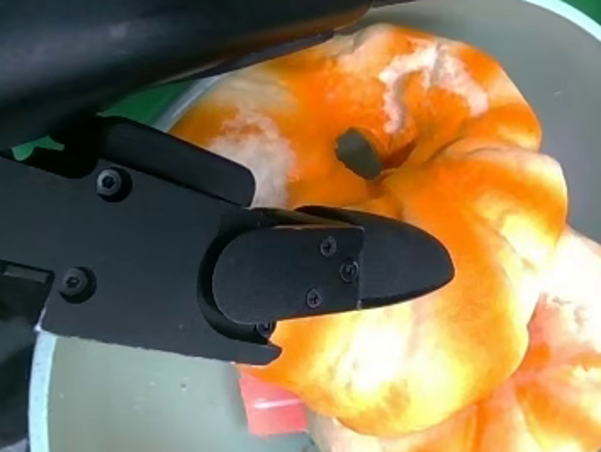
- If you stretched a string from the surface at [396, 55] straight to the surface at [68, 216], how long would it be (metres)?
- 0.108 metres
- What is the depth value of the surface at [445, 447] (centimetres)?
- 18.4 centimetres
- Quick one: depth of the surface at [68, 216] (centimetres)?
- 9.8 centimetres
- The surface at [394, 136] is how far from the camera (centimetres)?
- 17.9 centimetres
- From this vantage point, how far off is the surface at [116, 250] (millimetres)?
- 103 millimetres
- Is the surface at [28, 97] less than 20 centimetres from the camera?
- yes
